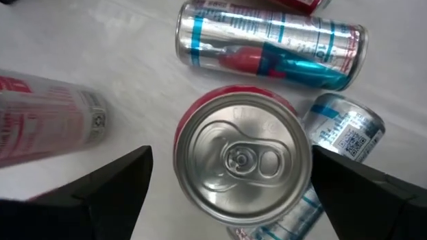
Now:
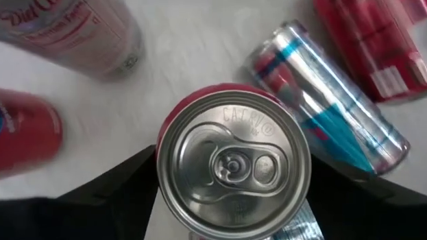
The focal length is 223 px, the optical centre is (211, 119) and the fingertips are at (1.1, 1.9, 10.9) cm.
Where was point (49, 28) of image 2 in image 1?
out of view
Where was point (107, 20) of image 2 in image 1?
[45, 109]
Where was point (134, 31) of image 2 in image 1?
[82, 97]
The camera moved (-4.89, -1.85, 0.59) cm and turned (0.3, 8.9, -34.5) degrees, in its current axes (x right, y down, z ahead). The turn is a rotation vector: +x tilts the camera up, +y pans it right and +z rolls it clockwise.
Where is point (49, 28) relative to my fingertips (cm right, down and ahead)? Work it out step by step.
Same point in image 1: out of view, so can't triangulate
Estimated depth ≈ 9.3 cm
Right of the camera = (x - centre x) * depth / focal length = (49 - 211) * 9.3 / 223 = -6.8 cm
Down from the camera = (y - centre y) * depth / focal length = (28 - 119) * 9.3 / 223 = -3.8 cm
Offset = (right, down, depth) - fingertips = (-6.8, -3.8, 9.3) - (1.1, 1.9, 10.9) = (-7.9, -5.7, -1.6) cm
Is that point where the fingertips would close? no
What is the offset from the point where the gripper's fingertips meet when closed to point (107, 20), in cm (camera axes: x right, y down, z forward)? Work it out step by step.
Same point in image 1: (45, 109)
Lens distortion: small
With the camera's turn undone = (45, 109) rotated by (-0.3, -8.9, 34.5) degrees = (28, -7)
Disparity in x = 28 - 107 = -79 px
Pixels from centre = 28 - 211 = -183 px
Depth = (focal length * move right - pixels from centre * move ahead) / disparity = (223 * (-4.89) - (-183) * 0.59) / (-79) = (-1090.47 - (-107.97)) / (-79) = -982.5 / (-79) = 12.4 cm
Right of the camera = (x - centre x) * depth / focal length = (107 - 211) * 12.4 / 223 = -5.8 cm
Down from the camera = (y - centre y) * depth / focal length = (20 - 119) * 12.4 / 223 = -5.5 cm
Offset = (right, down, depth) - fingertips = (-5.8, -5.5, 12.4) - (1.1, 1.9, 10.9) = (-6.9, -7.4, 1.5) cm
Is that point where the fingertips would close? no
